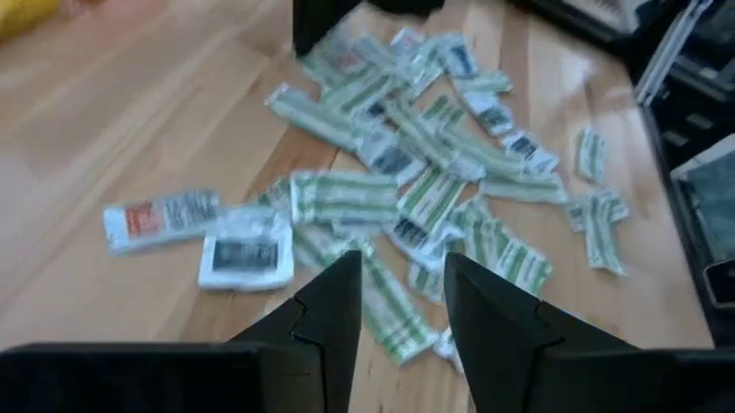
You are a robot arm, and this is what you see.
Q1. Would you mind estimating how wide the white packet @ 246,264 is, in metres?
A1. 0.051 metres

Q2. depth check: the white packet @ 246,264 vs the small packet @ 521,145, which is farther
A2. the small packet

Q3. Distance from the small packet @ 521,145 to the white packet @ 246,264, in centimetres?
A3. 29.9 centimetres

